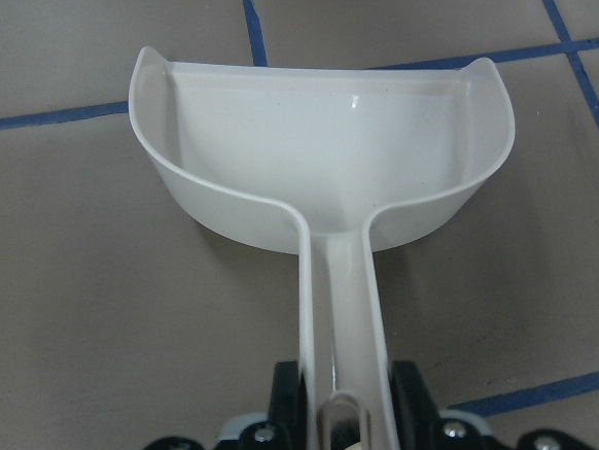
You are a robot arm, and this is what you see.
1. How far off is the spot at [492, 199] from whoever took this picture? (in millimeters) A rough figure will do.
325
2. How far off is the spot at [294, 419] from the spot at [492, 199]? (in millimeters) A rough figure will do.
253
3. Say whether the spot at [295, 412] sits closer to the lens than the spot at [458, 314] does. Answer yes or no.
Yes.
4. Say the depth of the spot at [554, 380]. (in millimeters) A rough figure will do.
287
5. At what distance from the camera does the spot at [294, 419] appear? (in millimeters) A rough figure will do.
121
6. Guess how far the spot at [129, 67] is from the lens. (in millimeters) A rough figure will do.
346
